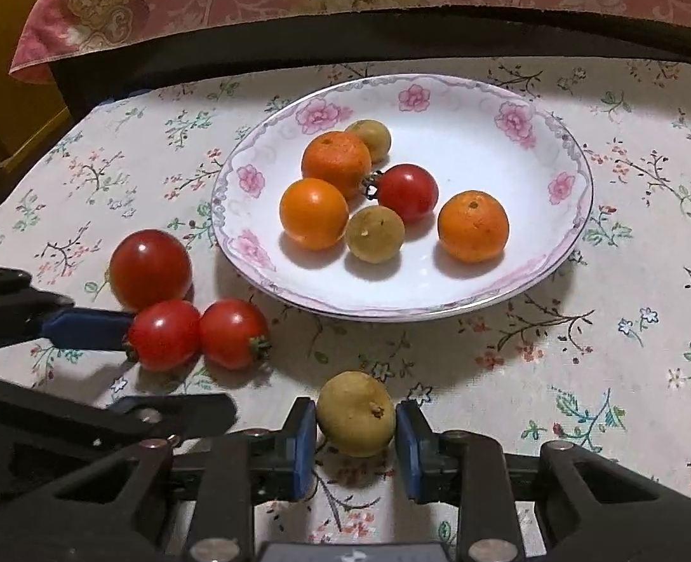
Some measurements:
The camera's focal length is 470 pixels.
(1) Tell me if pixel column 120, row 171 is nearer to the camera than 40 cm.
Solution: yes
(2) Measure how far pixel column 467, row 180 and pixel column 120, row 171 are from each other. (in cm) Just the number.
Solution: 24.8
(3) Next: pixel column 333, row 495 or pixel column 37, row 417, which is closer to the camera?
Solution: pixel column 37, row 417
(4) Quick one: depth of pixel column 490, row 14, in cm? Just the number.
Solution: 28.8
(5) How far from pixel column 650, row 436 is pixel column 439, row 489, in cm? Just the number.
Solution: 11.0
